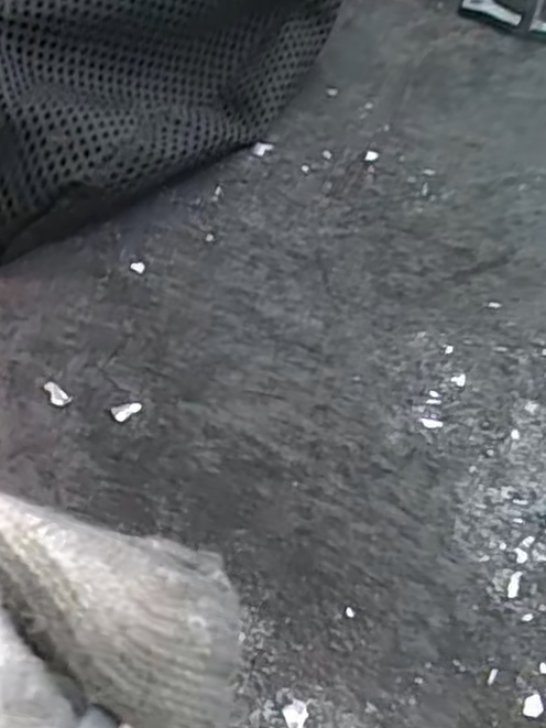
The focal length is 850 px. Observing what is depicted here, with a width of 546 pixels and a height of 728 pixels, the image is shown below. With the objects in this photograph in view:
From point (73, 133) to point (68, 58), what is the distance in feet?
0.153

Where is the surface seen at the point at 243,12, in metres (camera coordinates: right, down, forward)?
(-0.013, -0.140, 0.355)

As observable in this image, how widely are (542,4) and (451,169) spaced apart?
4.96 inches

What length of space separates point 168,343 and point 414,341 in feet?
0.242

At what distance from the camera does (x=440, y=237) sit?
0.295 metres

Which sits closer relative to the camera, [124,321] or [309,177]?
[124,321]

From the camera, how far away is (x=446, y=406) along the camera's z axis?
0.242m

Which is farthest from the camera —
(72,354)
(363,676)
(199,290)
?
(199,290)

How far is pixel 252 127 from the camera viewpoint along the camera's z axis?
33.6 centimetres

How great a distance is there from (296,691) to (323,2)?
28.8 centimetres

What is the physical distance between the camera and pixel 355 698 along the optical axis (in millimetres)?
180

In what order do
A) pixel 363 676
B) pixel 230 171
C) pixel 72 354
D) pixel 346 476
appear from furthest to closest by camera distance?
pixel 230 171 → pixel 72 354 → pixel 346 476 → pixel 363 676

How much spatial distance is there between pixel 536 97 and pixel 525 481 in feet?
0.639

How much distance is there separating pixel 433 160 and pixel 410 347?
0.103 meters

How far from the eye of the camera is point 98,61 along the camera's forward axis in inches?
12.34

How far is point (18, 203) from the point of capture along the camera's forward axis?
10.54 inches

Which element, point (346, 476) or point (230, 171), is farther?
point (230, 171)

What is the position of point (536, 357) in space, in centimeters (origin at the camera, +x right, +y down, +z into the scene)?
(7.7, -0.1, 25.6)

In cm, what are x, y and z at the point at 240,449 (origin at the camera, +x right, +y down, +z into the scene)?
(-0.9, 2.3, 22.8)

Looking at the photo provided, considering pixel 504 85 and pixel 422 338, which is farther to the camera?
pixel 504 85

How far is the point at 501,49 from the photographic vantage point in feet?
1.281

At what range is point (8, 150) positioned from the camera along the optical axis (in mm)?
270

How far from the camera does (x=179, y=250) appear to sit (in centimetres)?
28.6
